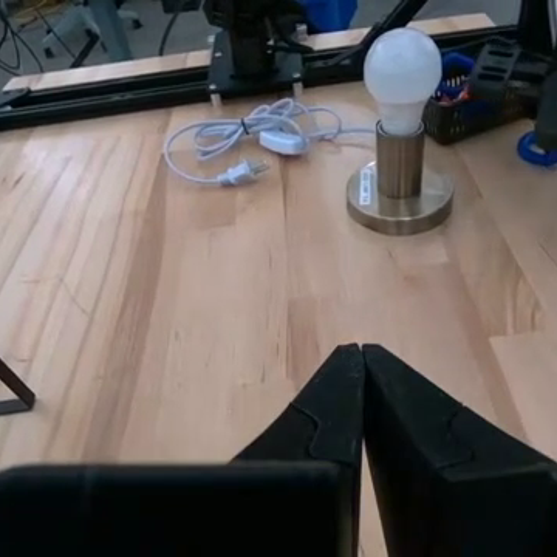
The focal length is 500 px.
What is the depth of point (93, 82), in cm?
70.5
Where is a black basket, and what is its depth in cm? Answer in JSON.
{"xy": [458, 121], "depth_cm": 51.8}
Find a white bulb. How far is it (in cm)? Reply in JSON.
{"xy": [403, 64], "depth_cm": 36.8}
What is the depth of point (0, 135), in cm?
66.7
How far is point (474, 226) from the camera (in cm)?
43.7
